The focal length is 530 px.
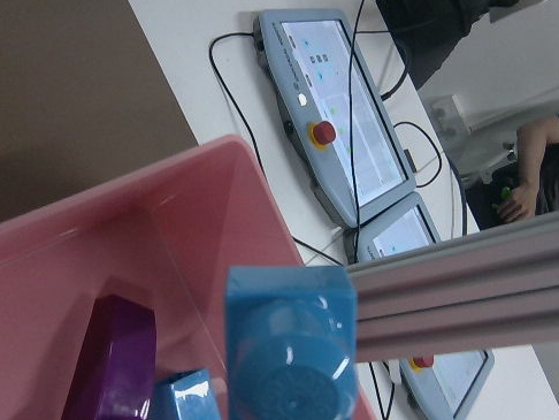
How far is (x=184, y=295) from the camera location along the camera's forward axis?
371 millimetres

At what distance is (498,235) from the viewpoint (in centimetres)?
29.9

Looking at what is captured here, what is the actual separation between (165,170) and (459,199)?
0.86 metres

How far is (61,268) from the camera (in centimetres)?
31.1

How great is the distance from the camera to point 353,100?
0.79 metres

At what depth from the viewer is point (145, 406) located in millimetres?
283

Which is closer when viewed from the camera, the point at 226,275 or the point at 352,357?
the point at 352,357

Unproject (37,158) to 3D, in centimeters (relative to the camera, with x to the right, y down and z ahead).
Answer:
(-14.8, -3.2, 32.1)

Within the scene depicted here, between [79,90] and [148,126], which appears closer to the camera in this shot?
[79,90]

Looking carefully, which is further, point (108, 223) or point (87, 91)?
point (87, 91)

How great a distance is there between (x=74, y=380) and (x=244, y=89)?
447 millimetres

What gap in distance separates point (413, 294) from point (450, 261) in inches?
1.34

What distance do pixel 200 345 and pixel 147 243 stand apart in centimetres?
8.0

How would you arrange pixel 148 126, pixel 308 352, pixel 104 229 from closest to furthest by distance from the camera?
pixel 308 352
pixel 104 229
pixel 148 126

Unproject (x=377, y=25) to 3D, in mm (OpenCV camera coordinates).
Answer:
(179, -336, 993)

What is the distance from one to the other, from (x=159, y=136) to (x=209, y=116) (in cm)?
21.1

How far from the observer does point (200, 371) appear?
0.33 m

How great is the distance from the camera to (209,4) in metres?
0.66

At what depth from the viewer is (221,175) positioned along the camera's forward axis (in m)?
0.32

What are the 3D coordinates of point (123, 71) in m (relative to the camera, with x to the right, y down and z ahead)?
(-0.116, -0.103, 0.393)

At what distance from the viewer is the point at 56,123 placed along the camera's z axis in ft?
1.11

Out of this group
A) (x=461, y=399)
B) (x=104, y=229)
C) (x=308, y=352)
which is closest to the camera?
(x=308, y=352)

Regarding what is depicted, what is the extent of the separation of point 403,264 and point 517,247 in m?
0.07
